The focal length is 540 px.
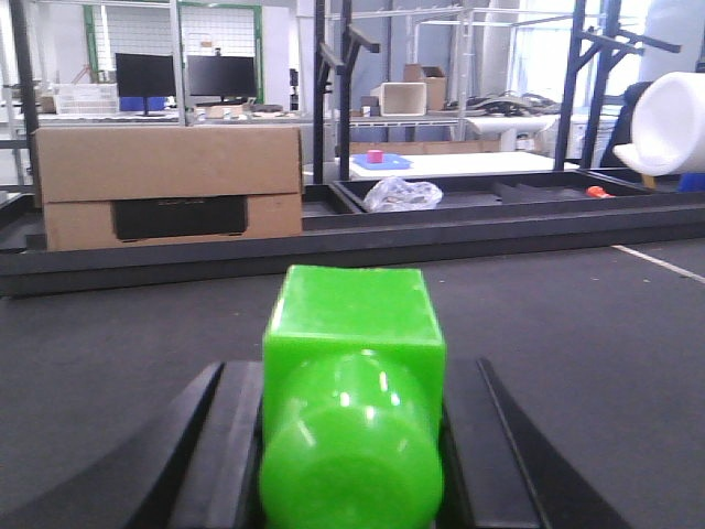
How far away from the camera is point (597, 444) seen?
58.6 cm

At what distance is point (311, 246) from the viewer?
104.5 cm

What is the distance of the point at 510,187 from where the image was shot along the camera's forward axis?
6.724 ft

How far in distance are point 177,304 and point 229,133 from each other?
315mm

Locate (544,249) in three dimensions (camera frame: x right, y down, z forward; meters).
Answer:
(0.445, 0.020, 1.188)

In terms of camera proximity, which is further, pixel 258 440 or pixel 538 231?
pixel 538 231

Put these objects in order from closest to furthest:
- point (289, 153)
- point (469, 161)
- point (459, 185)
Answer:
point (289, 153) < point (459, 185) < point (469, 161)

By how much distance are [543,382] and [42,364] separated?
66.2 cm

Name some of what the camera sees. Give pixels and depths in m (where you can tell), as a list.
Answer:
- bright green block (353,320): 0.097 m
- blue tray (380,162): 2.396 m
- cardboard box (166,182): 0.968 m
- crumpled clear bag (402,195)
- belt (111,343): 0.790 m

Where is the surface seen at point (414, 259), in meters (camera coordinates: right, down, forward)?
(0.153, 0.039, 1.114)

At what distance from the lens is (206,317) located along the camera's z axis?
34.26 inches

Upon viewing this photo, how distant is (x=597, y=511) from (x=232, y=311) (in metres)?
0.852

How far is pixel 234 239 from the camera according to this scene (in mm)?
1009

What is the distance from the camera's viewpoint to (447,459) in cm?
8.8

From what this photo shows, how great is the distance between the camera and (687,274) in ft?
3.460

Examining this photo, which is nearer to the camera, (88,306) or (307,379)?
(307,379)

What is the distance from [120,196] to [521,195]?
4.665 feet

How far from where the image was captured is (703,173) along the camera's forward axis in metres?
1.681
